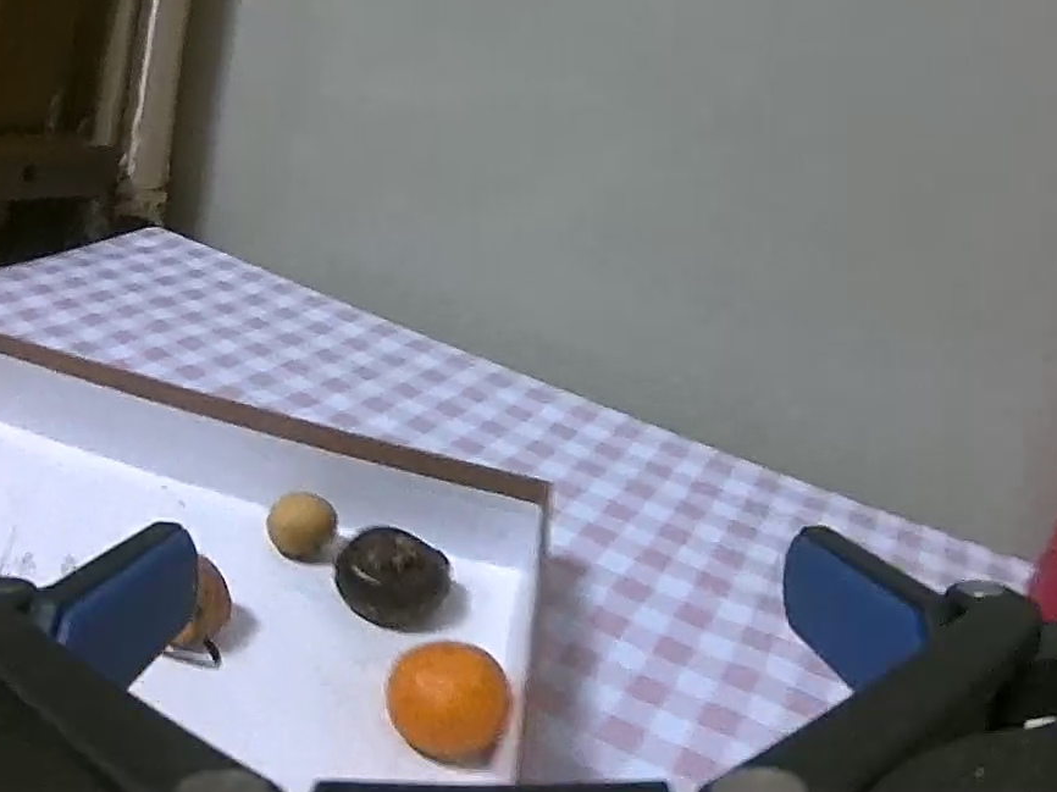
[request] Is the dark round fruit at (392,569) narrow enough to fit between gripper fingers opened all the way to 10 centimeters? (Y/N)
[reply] Y
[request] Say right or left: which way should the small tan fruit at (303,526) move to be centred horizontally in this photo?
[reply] right
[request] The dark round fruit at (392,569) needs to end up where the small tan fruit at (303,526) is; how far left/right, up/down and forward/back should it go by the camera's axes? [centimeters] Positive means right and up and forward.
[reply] [-3.8, 1.1, 2.1]
